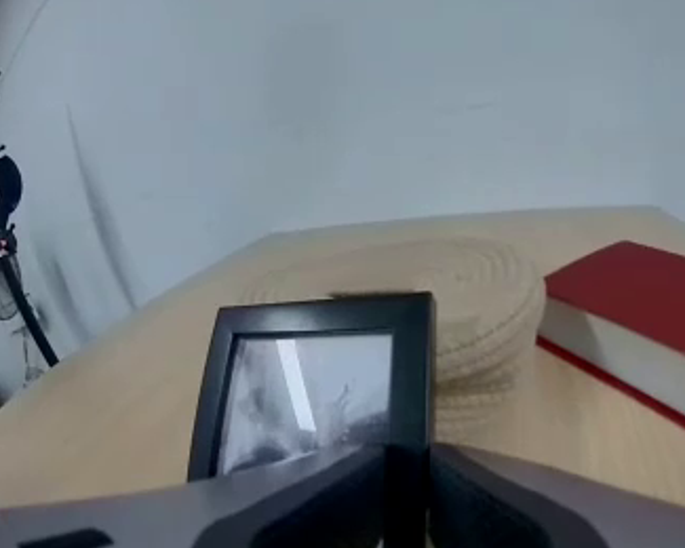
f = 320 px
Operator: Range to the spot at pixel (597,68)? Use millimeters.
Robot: 445 millimeters
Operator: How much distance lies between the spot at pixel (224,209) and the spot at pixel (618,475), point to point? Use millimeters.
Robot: 1066 millimeters
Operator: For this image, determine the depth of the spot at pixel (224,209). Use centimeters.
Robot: 99.1 centimeters
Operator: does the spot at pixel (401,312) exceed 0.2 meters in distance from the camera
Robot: No
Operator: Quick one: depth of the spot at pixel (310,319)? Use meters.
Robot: 0.135 meters
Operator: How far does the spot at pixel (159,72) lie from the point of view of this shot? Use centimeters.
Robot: 89.3 centimeters
